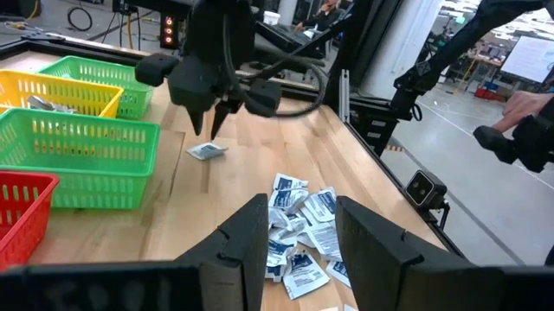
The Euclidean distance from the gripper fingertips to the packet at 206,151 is 37 cm.
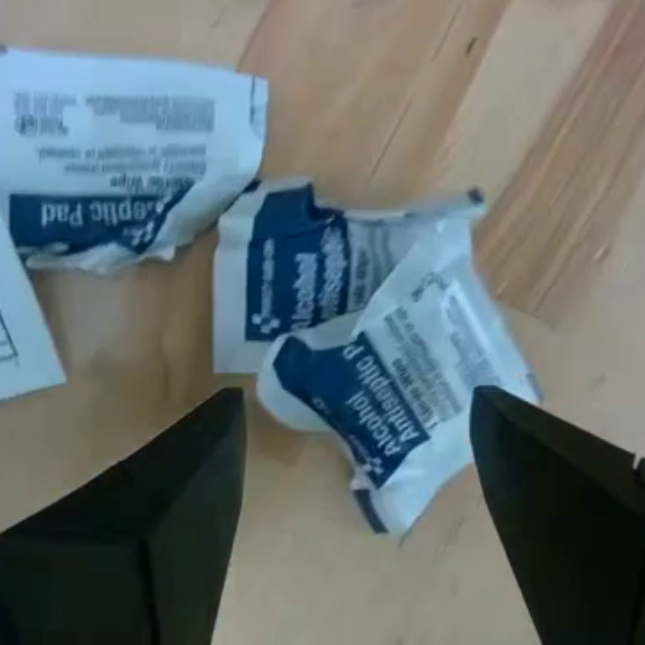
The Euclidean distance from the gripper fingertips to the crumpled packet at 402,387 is 1 cm.
